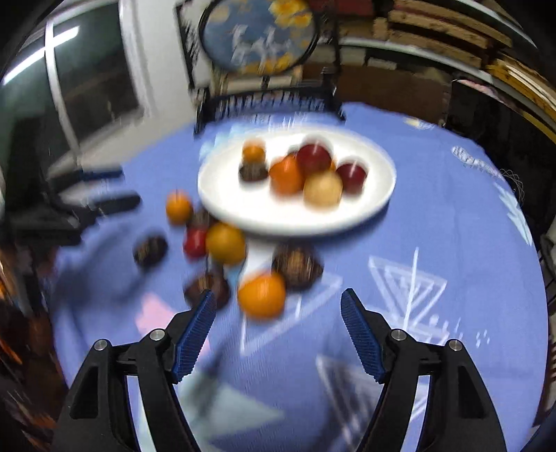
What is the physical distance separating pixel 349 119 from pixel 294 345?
0.539m

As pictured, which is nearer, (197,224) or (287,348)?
(287,348)

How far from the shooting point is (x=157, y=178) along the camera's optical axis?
348 millimetres

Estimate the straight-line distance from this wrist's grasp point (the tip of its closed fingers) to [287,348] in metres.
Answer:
0.050

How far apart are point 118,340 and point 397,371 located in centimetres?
22.3

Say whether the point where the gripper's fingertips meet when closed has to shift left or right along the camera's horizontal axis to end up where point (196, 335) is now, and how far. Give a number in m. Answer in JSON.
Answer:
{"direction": "left", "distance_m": 0.038}

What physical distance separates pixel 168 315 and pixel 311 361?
0.130 m

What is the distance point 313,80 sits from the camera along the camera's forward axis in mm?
1020

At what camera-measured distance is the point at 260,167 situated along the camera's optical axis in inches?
10.45

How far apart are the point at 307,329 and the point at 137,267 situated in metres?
0.196

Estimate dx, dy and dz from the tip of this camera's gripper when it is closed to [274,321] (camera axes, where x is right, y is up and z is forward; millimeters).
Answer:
(-6, -30, 32)

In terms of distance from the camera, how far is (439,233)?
0.200 meters

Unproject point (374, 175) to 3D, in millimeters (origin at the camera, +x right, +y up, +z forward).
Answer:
(126, 82, 258)

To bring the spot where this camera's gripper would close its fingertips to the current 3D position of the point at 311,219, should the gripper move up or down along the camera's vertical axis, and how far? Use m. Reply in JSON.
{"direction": "up", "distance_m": 0.055}

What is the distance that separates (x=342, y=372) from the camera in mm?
126

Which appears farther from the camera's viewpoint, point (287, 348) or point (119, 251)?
point (119, 251)

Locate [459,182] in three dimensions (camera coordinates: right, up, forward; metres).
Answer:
(0.304, 0.093, 0.257)

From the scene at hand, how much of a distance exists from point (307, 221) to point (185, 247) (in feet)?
0.423

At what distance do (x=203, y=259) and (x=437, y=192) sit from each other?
0.324 m

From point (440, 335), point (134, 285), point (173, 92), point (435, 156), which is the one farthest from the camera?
point (173, 92)

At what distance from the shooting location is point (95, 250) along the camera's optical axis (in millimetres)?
233

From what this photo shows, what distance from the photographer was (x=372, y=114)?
50.8 centimetres

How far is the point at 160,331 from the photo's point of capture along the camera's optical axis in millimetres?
72

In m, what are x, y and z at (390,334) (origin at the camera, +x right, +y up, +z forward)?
(0.045, -0.039, 0.072)

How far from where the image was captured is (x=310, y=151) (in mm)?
208

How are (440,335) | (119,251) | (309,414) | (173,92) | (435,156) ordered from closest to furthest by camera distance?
(309,414)
(440,335)
(119,251)
(435,156)
(173,92)

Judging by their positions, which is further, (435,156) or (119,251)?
(435,156)
